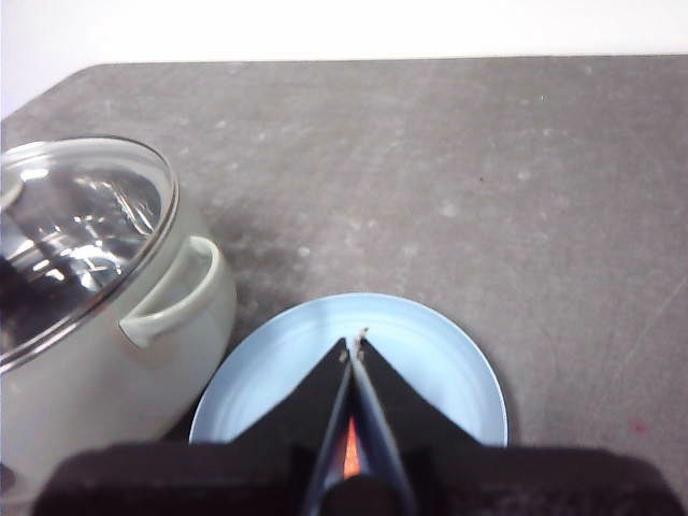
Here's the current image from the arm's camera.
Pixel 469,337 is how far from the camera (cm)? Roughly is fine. roughly 36 cm
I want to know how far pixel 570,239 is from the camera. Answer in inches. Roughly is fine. roughly 16 in
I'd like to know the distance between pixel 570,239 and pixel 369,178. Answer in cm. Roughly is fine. roughly 21 cm
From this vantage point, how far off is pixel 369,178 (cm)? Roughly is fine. roughly 53 cm
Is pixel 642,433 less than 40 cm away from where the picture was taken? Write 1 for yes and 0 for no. 1
